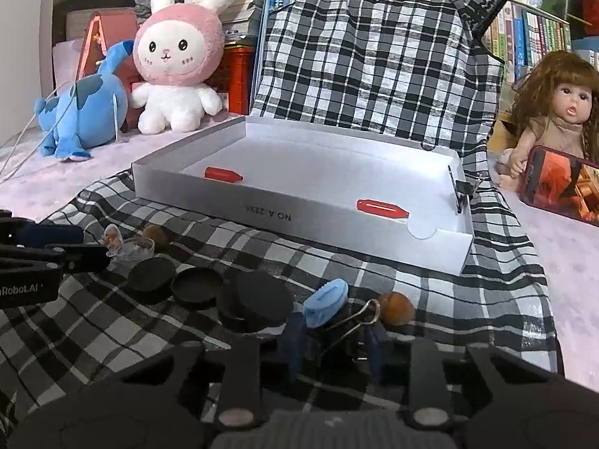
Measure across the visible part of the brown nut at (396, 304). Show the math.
Actual span ≈ 2.0 cm
Edge pixels: (395, 291), (398, 326)
Span in the image = sqrt((398 - 395)^2 + (326 - 291)^2) = 35 px
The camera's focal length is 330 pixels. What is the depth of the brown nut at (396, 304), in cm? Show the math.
Distance = focal length * actual span / span in the image = 330 * 2.0 / 35 = 18.9 cm
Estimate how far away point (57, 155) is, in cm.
36.2
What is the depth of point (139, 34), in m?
0.412
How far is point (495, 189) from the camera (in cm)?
37.9
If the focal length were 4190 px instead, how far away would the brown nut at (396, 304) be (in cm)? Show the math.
Distance = focal length * actual span / span in the image = 4190 * 2.0 / 35 = 239.4 cm
